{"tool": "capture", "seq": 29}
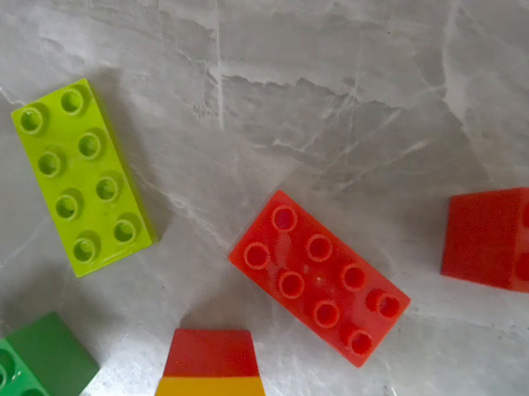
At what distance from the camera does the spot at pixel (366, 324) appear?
14.5 cm
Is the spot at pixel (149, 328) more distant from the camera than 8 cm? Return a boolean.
true
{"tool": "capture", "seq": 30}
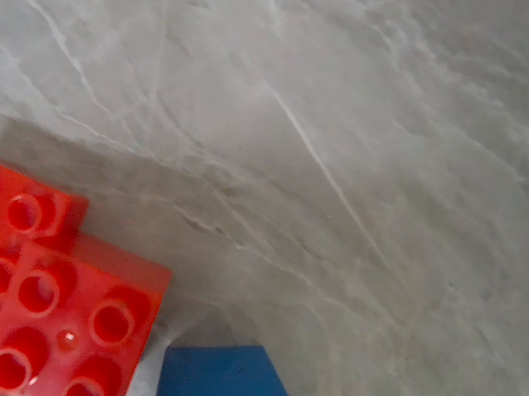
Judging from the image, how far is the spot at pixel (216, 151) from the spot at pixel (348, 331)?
6.9 cm
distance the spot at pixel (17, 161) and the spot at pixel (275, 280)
8.8 cm
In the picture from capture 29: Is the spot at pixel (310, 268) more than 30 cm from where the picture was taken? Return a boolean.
false
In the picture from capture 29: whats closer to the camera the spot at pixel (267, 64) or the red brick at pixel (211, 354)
the red brick at pixel (211, 354)
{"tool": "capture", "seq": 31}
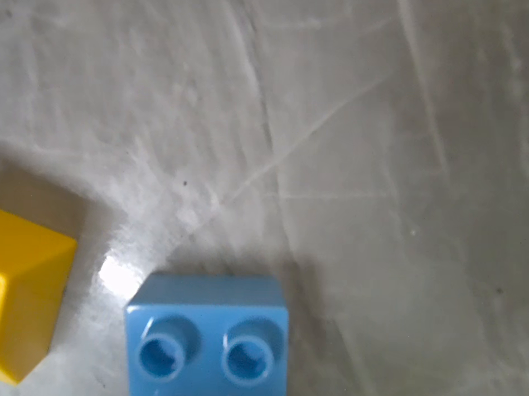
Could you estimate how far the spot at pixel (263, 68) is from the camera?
8.5 cm
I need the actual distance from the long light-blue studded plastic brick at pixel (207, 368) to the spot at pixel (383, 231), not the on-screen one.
4.9 cm
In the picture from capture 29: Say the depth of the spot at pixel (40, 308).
14.6 cm
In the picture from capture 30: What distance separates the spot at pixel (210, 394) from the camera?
8.4 cm
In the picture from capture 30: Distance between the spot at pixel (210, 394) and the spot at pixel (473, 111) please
11.6 cm
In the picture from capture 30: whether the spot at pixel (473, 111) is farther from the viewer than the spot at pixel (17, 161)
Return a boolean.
true
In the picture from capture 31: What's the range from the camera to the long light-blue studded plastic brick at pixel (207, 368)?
7.0 cm
